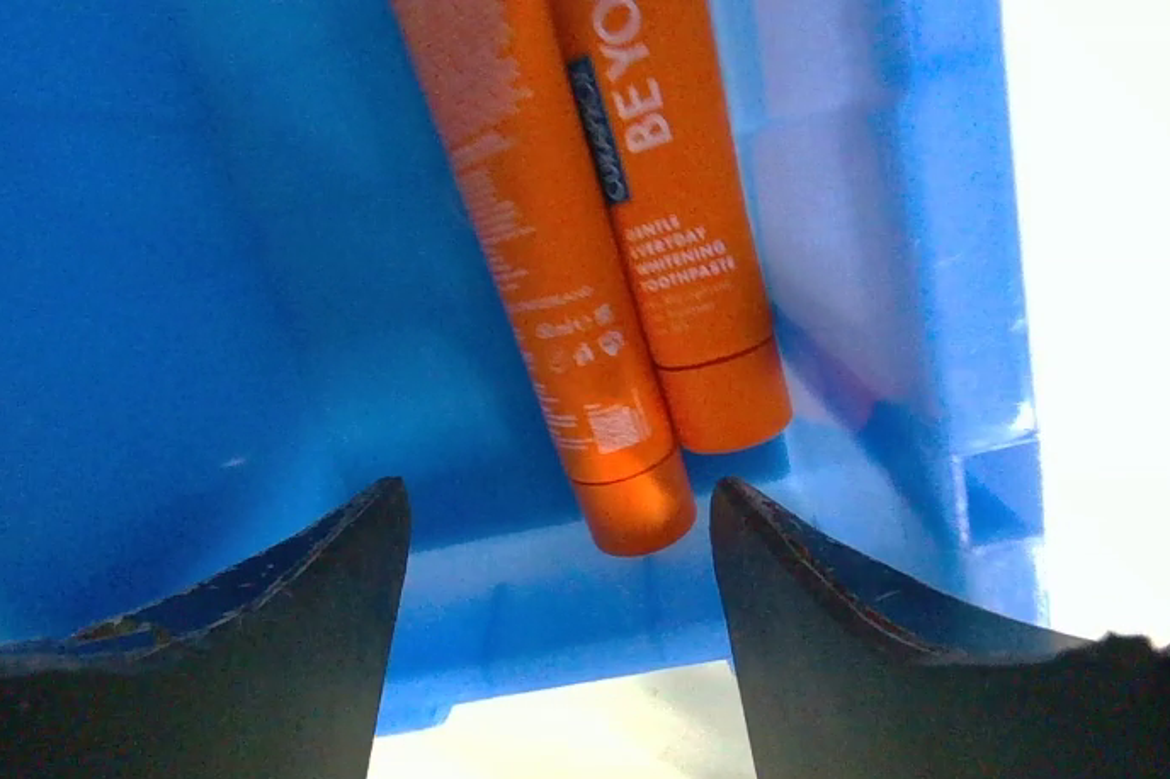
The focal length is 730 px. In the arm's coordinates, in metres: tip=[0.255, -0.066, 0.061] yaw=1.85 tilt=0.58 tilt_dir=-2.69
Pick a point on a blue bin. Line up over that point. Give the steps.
Blue bin: pixel (170, 332)
Where the gripper would land: (568, 456)
Error right in the image ≈ -0.084 m
Error up in the image ≈ 0.030 m
Image right, in the arm's axes = (cos(yaw), sin(yaw)) = (cos(1.85), sin(1.85)) = (-0.276, 0.961)
Image up, in the arm's axes = (-sin(yaw), cos(yaw)) = (-0.961, -0.276)
Move = error right × image right + error up × image up = -0.084 × (-0.276, 0.961) + 0.030 × (-0.961, -0.276) = (-0.006, -0.089) m
New position = tip + move = (0.255, -0.066) + (-0.006, -0.089) = (0.249, -0.155) m
Length of the move = √((-0.006)² + (-0.089)²) = 0.089 m
Lined up before moving (within 0.02 m)? 0.089 ≥ 0.02, so no
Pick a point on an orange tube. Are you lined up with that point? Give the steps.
Orange tube: pixel (482, 41)
Where the gripper would land: (568, 456)
Error right in the image ≈ -0.016 m
Error up in the image ≈ 0.087 m
Image right, in the arm's axes = (cos(yaw), sin(yaw)) = (cos(1.85), sin(1.85)) = (-0.276, 0.961)
Image up, in the arm's axes = (-sin(yaw), cos(yaw)) = (-0.961, -0.276)
Move = error right × image right + error up × image up = -0.016 × (-0.276, 0.961) + 0.087 × (-0.961, -0.276) = (-0.079, -0.039) m
New position = tip + move = (0.255, -0.066) + (-0.079, -0.039) = (0.176, -0.105) m
Length of the move = √((-0.079)² + (-0.039)²) = 0.088 m
Lined up (within 0.02 m)? 0.088 ≥ 0.02, so no
